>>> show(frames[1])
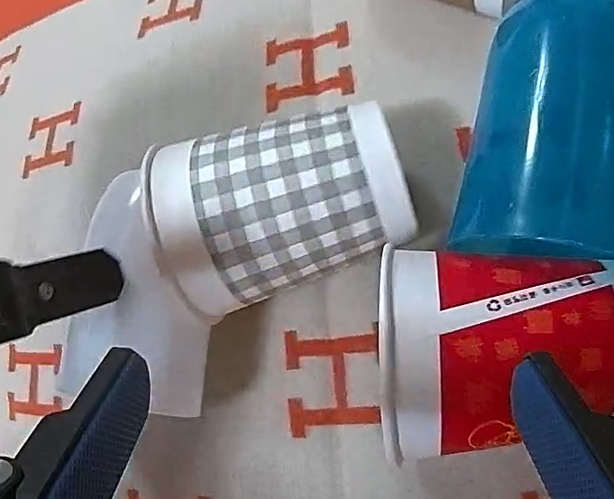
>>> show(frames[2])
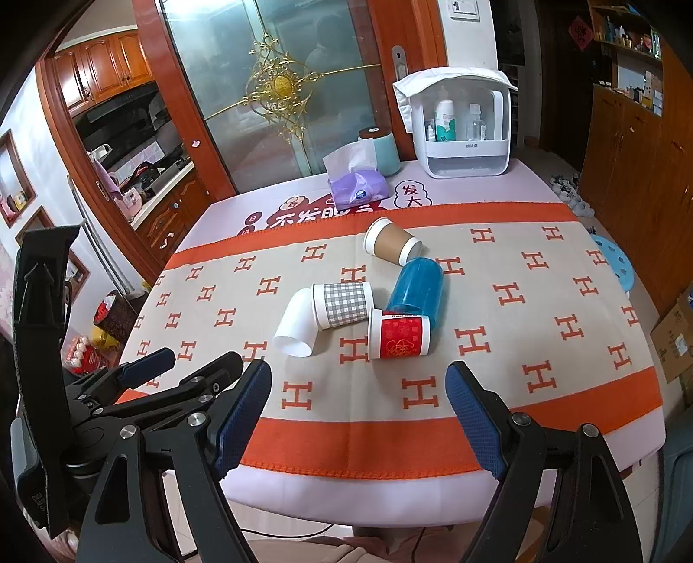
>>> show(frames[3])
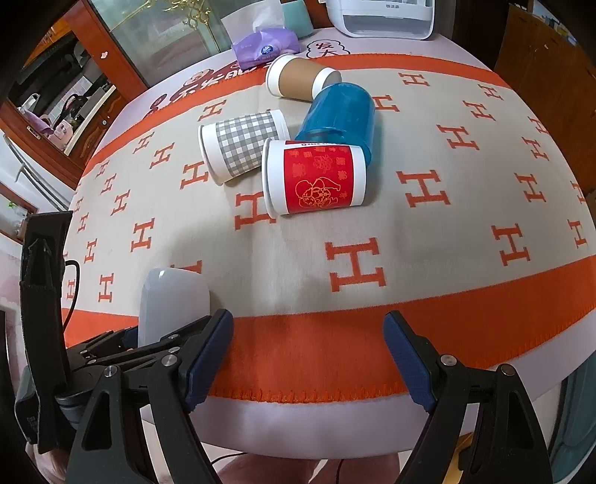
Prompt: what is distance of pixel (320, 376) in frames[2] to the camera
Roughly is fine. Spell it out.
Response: thirty-eight centimetres

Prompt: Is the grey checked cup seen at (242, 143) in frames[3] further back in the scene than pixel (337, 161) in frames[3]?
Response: yes

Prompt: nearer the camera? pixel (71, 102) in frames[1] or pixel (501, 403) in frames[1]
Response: pixel (501, 403) in frames[1]

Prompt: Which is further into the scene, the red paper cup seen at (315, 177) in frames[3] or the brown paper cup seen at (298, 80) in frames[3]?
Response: the brown paper cup

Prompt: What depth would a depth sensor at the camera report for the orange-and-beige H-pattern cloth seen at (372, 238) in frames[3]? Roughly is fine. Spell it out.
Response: twenty centimetres

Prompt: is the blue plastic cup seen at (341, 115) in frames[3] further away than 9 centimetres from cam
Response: yes

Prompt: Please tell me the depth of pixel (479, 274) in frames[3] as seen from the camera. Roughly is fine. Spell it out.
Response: seventeen centimetres

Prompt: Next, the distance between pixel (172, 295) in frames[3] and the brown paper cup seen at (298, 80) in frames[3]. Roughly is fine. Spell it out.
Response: twenty-nine centimetres

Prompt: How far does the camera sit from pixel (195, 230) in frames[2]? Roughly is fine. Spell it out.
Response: eighty centimetres

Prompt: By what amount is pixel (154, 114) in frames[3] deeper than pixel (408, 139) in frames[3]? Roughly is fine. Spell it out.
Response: sixteen centimetres

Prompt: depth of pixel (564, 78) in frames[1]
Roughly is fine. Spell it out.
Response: sixteen centimetres

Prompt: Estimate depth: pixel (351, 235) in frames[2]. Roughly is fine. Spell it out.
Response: fifty-eight centimetres

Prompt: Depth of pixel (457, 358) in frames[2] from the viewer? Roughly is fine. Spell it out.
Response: thirty-six centimetres

